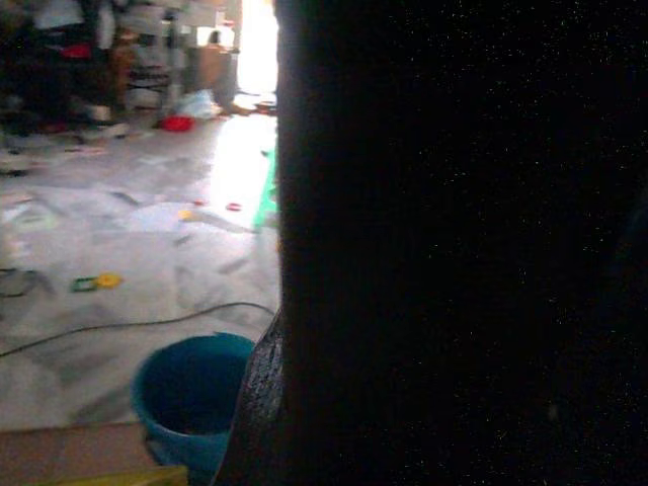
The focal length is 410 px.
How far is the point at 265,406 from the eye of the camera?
64mm
